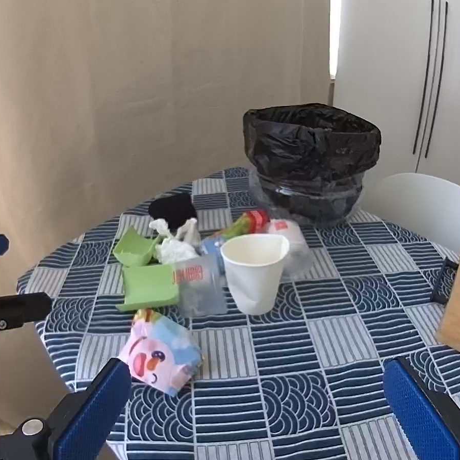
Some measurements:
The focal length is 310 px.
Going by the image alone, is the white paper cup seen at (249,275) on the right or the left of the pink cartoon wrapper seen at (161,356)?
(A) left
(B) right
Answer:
B
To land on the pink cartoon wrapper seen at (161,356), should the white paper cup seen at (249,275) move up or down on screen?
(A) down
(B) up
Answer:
A
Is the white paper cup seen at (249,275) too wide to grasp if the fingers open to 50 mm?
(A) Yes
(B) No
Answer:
A
